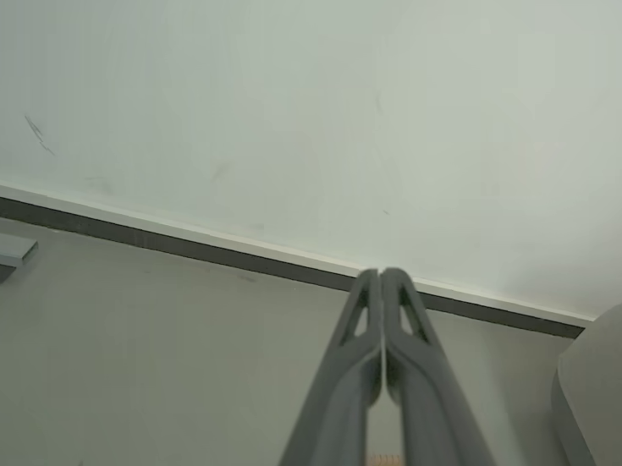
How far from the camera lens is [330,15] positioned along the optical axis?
0.546 meters

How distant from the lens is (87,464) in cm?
49.2

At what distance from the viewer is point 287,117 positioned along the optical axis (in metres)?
0.630

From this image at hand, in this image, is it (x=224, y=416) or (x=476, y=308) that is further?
(x=476, y=308)

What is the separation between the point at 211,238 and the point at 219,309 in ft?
0.410

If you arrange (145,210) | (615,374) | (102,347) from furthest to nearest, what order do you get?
1. (145,210)
2. (102,347)
3. (615,374)

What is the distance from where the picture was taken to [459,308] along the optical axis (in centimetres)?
82.3

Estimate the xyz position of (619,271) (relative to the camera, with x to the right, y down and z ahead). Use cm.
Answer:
(62.6, 7.6, 75.3)

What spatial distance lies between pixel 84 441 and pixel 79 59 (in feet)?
1.611

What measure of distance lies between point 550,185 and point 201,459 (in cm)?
66.6

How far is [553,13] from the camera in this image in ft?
1.686

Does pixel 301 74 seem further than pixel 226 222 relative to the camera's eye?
No

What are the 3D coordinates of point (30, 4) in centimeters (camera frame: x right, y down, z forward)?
(-35.2, -28.9, 57.0)

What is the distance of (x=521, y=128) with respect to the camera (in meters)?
0.607

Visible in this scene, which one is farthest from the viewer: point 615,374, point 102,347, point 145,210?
point 145,210

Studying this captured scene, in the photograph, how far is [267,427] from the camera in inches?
22.41

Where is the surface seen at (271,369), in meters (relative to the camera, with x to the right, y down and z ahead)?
(-0.060, 0.209, 0.645)

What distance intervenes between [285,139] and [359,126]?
0.114 m

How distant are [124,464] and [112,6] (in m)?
0.563

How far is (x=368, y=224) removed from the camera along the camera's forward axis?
2.395 feet

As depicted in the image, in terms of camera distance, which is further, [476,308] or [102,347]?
[476,308]

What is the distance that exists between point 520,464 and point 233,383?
0.463 meters

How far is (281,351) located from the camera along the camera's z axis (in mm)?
674
